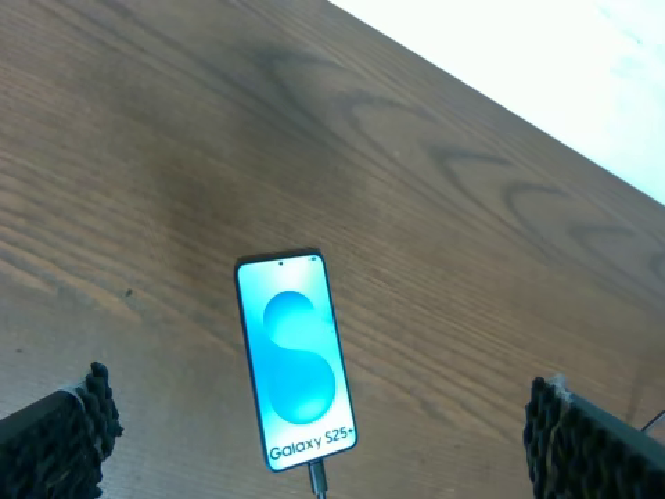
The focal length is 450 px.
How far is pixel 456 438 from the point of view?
0.40m

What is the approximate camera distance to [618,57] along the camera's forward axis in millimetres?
422

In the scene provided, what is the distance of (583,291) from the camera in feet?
1.65

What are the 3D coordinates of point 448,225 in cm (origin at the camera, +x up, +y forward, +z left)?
(2.4, 44.7, -11.4)

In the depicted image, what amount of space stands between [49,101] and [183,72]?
0.10 metres

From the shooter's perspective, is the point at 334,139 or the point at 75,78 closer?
the point at 75,78

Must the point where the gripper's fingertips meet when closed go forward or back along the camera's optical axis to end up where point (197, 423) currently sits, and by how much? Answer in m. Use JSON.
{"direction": "forward", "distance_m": 0.223}

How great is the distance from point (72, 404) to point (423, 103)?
44.8cm

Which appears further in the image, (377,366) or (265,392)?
(377,366)

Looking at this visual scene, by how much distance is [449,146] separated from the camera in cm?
47.0

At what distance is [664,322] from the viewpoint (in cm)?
54.9

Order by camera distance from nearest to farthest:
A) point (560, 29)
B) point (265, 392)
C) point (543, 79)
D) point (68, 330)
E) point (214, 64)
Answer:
point (68, 330), point (265, 392), point (214, 64), point (560, 29), point (543, 79)

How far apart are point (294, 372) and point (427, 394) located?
0.421 feet

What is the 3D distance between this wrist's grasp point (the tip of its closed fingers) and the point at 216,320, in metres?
0.26

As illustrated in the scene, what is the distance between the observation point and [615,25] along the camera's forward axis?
39.5cm

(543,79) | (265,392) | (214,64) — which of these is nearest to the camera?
(265,392)

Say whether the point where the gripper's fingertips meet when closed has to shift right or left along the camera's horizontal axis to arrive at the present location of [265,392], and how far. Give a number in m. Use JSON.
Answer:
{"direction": "left", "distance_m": 0.048}

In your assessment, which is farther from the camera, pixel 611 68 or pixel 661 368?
pixel 661 368

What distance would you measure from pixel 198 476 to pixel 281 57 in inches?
13.85

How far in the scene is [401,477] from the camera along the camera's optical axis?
0.37 meters

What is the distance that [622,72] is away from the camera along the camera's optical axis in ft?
1.43

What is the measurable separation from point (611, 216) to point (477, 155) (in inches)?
8.18

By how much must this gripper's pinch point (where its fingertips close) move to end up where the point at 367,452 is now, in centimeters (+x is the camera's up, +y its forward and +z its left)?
(-13.1, 26.9, -3.1)

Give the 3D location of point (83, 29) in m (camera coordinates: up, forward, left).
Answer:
(0.171, 0.344, 0.194)

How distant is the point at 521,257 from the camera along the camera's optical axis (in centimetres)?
47.7

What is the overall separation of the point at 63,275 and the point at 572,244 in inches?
19.82

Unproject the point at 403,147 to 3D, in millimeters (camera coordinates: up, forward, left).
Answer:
(100, 445, -70)
